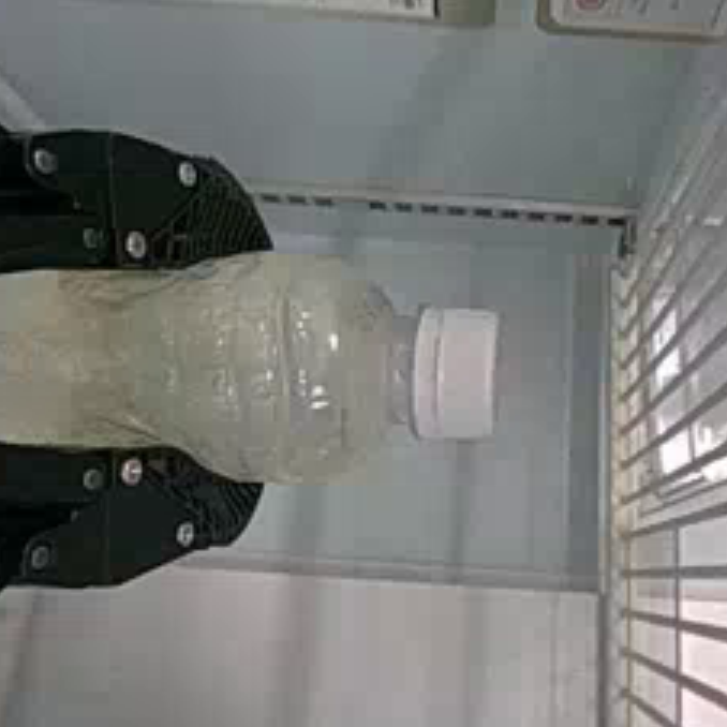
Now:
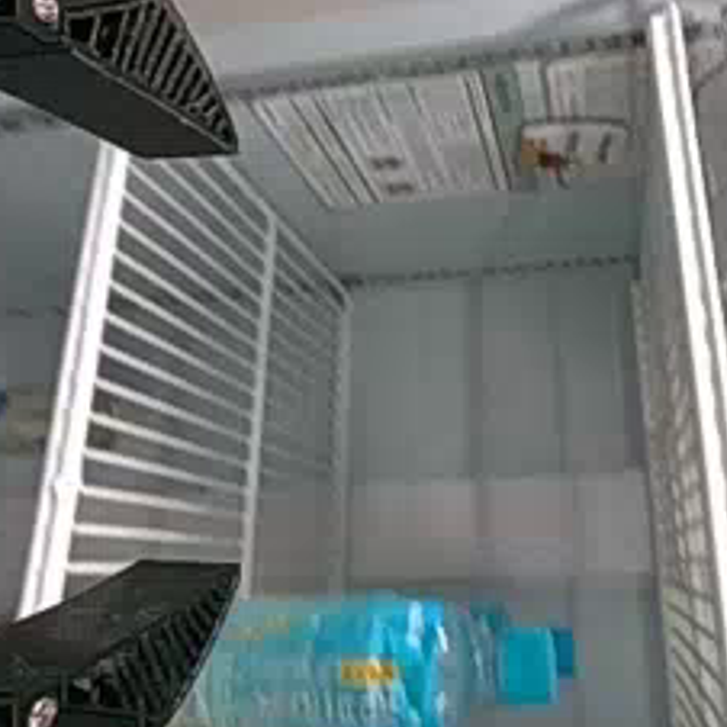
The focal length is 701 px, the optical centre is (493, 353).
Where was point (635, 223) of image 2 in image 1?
[651, 153]
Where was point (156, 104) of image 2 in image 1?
moved
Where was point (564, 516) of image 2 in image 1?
[446, 661]
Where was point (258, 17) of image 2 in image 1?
out of view
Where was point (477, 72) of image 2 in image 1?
out of view
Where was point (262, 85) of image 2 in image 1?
out of view
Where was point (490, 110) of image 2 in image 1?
out of view
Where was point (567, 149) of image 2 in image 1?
out of view
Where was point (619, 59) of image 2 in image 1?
out of view
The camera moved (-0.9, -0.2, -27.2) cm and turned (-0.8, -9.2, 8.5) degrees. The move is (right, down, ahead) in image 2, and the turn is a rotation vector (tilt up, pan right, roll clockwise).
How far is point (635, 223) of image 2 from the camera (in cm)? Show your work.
Match in image 1: (651, 153)
Lens distortion: small
Corrected for the turn = (651, 153) rotated by (0.8, 9.2, -8.5) degrees = (741, 102)
Disparity in y = 102 - 223 = -121 px
Pixels from centre = 102 - 353 = -251 px
Depth = (focal length * move down - pixels from centre * move ahead) / disparity = (701 * (-0.2) - (-251) * (-27.2)) / (-121) = (-140.2 - 6827.2) / (-121) = -6967.4 / (-121) = 57.6 cm
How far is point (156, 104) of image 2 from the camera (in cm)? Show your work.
Match in image 1: it moved, so can't triangulate
Depth ~ 14.3 cm
